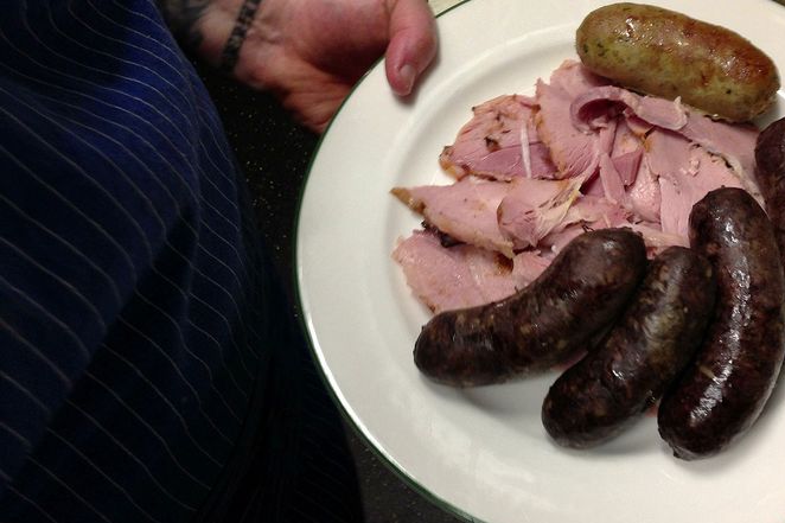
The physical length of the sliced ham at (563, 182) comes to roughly 7 inches.
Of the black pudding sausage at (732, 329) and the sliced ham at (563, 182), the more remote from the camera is the sliced ham.
